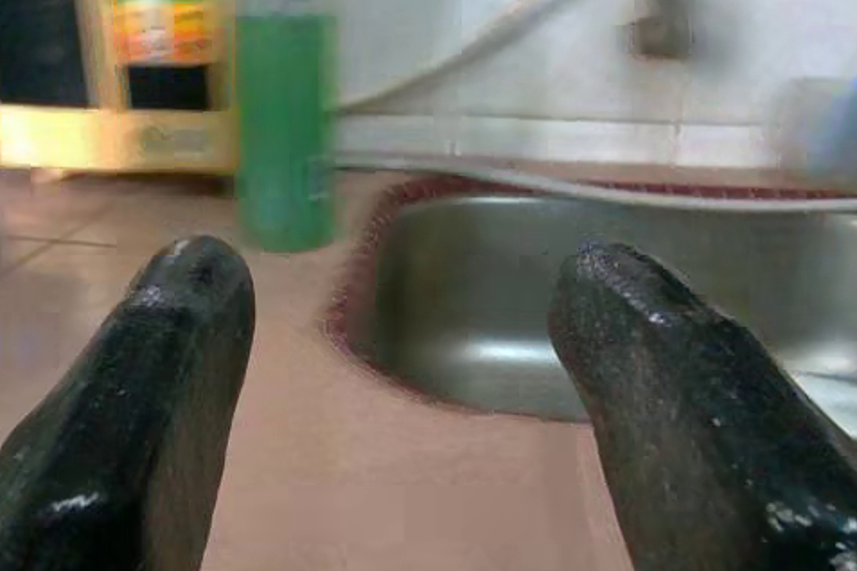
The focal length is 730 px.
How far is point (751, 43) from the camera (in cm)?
57.9
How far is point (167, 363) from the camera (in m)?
0.070
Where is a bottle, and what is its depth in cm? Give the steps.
Position in the image: (284, 27)
Edge pixels: (235, 68), (331, 66)
Size in pixels = √((331 − 235)² + (68 − 66)²) = 96 px
True size ≈ 5.1 cm
Depth = focal length × true size / size in pixels = 730 × 5.1 / 96 = 38.8 cm
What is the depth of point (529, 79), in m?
0.610
